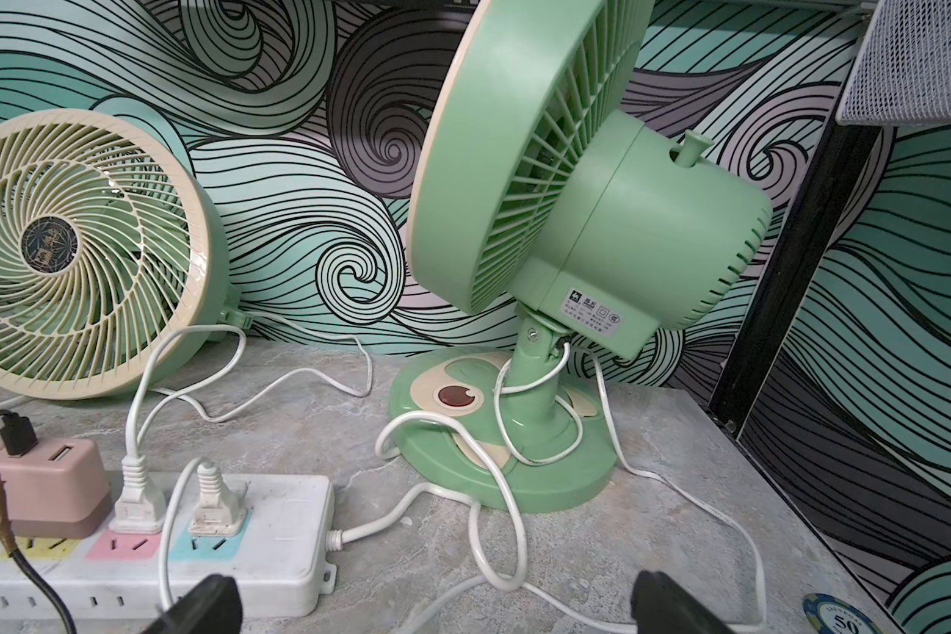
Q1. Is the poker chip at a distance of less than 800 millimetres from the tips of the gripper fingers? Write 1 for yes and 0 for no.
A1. 1

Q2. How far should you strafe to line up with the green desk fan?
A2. right: 100 millimetres

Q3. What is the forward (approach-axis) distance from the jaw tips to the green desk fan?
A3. 204 millimetres

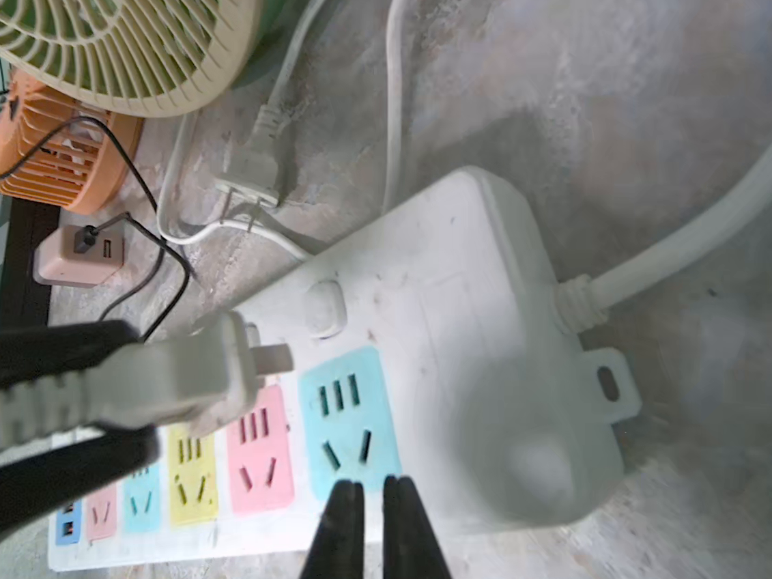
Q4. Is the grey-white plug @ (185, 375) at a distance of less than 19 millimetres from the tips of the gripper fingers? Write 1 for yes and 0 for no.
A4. 0

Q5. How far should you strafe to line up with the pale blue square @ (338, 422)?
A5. left: 8 millimetres

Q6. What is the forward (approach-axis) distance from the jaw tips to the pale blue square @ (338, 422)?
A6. 37 millimetres

